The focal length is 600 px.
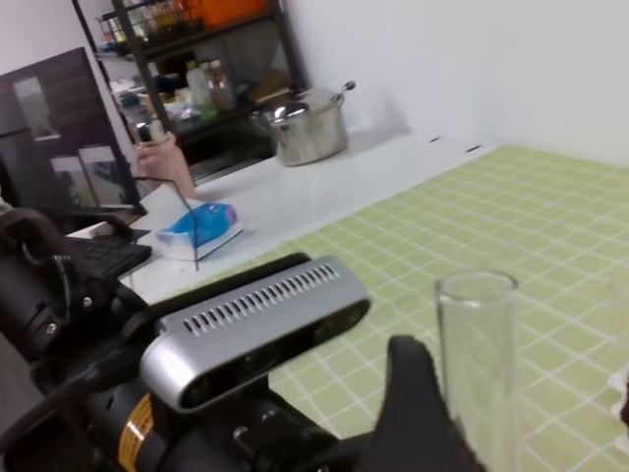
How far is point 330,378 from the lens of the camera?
25.56 inches

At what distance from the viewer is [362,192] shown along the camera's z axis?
124.8cm

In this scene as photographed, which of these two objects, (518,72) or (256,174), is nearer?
(518,72)

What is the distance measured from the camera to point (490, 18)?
1.123 meters

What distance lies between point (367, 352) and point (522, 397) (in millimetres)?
180

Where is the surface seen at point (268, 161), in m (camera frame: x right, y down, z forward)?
(-0.103, -0.263, 1.729)

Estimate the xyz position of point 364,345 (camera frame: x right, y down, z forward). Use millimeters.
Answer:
(69, 107, 688)

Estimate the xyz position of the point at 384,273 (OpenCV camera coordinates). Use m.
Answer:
(0.113, 0.030, 0.839)

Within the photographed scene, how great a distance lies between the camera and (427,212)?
3.280ft

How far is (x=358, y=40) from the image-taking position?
166.6 centimetres

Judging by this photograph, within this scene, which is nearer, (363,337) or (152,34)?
(363,337)

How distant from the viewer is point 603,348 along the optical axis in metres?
0.579

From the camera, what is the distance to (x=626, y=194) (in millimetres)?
855

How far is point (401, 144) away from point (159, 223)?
0.661 metres

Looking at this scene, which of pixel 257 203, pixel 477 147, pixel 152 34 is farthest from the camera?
pixel 152 34

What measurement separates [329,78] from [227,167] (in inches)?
26.44

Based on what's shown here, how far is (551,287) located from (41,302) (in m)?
0.568

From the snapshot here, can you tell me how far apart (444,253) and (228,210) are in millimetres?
485

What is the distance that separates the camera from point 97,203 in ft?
4.200

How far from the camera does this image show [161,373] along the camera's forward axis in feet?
0.719

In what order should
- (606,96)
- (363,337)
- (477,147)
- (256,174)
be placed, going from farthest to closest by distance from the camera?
(256,174)
(477,147)
(606,96)
(363,337)

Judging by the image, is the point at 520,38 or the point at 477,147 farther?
the point at 477,147

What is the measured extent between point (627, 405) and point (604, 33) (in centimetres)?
65.5
